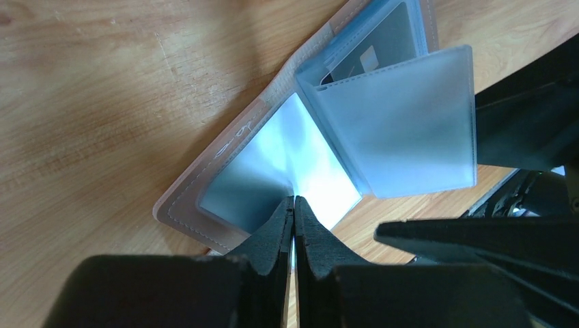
[request] how far away is the spot at pixel (506, 15) from the camera in this shot
[reply] 209 mm
[request] Let me check the distance from the spot at pixel (506, 15) to the spot at pixel (42, 221).
[reply] 288 mm
[request] Can you tell how far the spot at pixel (207, 85) is from the camera?
[reply] 105 mm
[request] Can you tell how far the spot at pixel (157, 252) is from the camera?
[reply] 121 mm
[request] i need the depth for the spot at pixel (42, 221)
[reply] 92 mm
